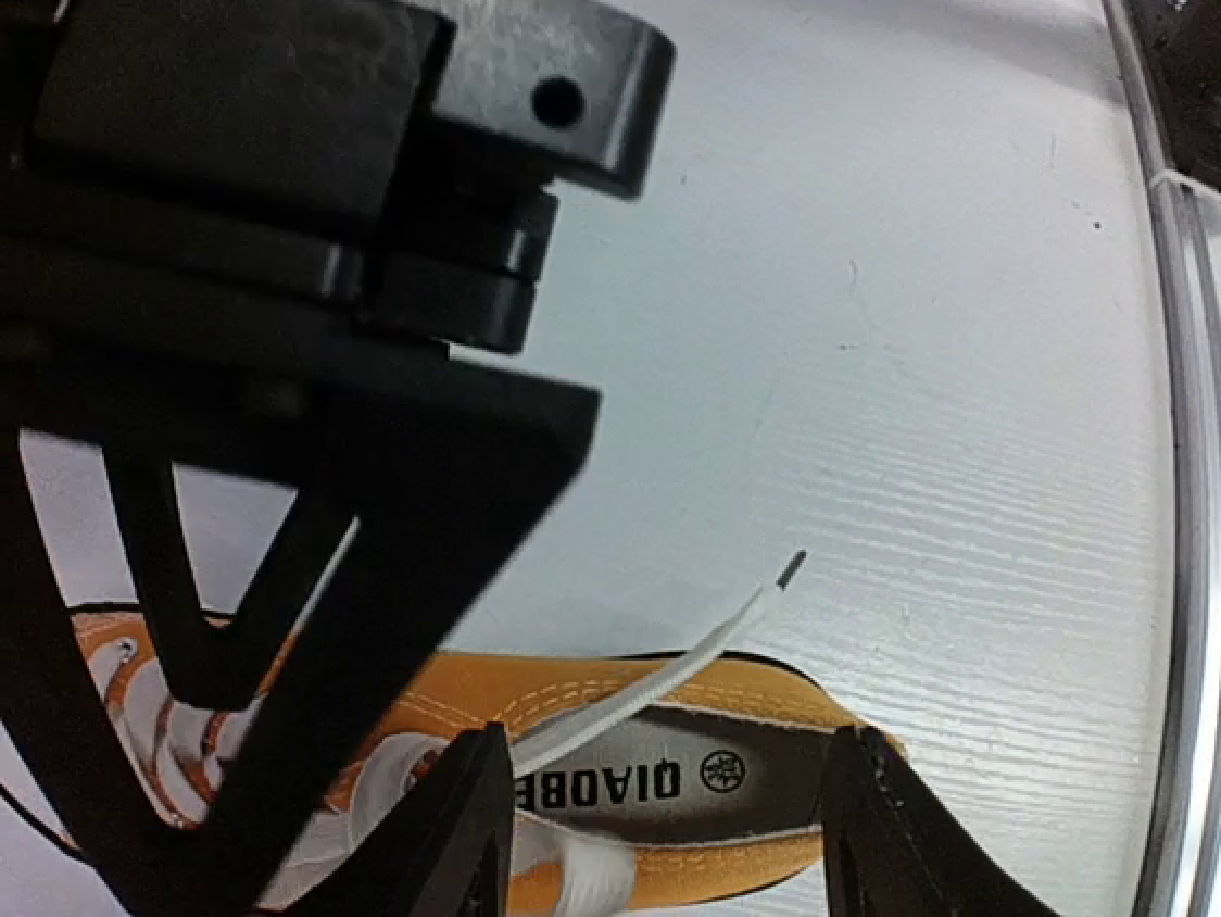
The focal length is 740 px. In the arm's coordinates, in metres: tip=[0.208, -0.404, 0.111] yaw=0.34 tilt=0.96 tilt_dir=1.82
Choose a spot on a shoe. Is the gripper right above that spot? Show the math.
Shoe: pixel (668, 770)
Spot straight below the gripper: (638, 758)
Offset right in the image ≈ 0.007 m
Offset up in the image ≈ -0.004 m
Image right, in the arm's axes = (cos(yaw), sin(yaw)) = (cos(0.34), sin(0.34)) = (0.943, 0.333)
Image up, in the arm's axes = (-sin(yaw), cos(yaw)) = (-0.333, 0.943)
Move = offset right * image right + offset up * image up = 0.007 * (0.943, 0.333) + (-0.004) * (-0.333, 0.943) = (0.008, -0.001) m
Goal = tip + move = (0.208, -0.404) + (0.008, -0.001) = (0.216, -0.405) m
Length of the move = sqrt(0.008^2 + (-0.001)^2) = 0.008 m
Lined up (within 0.02 m)? 0.008 < 0.02, so yes
